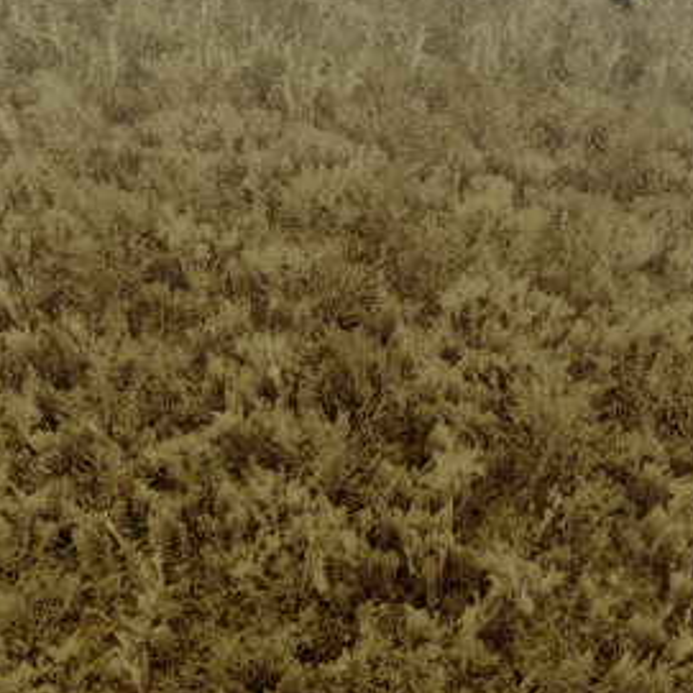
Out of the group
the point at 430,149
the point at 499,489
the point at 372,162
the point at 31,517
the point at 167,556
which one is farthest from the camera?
the point at 430,149

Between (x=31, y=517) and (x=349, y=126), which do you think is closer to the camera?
(x=31, y=517)

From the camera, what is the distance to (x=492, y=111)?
24.2 feet

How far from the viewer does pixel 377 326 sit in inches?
221

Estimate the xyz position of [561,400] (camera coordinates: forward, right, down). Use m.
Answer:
(4.20, 1.15, 0.29)

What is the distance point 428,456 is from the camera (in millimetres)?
4772

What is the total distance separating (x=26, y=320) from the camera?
522 cm

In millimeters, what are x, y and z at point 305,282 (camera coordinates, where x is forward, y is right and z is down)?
(6056, -261, -443)

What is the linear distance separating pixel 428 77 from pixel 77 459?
16.9 feet

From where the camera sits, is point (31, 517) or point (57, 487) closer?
point (31, 517)

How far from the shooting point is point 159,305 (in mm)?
5806

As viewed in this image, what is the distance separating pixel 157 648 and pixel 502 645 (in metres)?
1.65

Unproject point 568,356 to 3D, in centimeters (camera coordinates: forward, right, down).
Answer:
(523, 147, 7)

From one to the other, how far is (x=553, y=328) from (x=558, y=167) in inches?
101

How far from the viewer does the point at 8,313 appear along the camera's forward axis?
5642 millimetres

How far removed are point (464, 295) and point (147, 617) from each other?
2.73 meters

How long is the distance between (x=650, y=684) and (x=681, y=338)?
7.28 feet

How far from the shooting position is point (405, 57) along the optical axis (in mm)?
8341

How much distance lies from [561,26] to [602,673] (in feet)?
23.6

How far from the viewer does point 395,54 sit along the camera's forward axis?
28.9 feet

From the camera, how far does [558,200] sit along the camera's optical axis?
6970mm

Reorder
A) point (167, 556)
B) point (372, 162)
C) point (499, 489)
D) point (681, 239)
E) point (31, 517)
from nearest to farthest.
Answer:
point (31, 517), point (167, 556), point (499, 489), point (681, 239), point (372, 162)

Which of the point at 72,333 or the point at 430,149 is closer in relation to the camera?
the point at 72,333
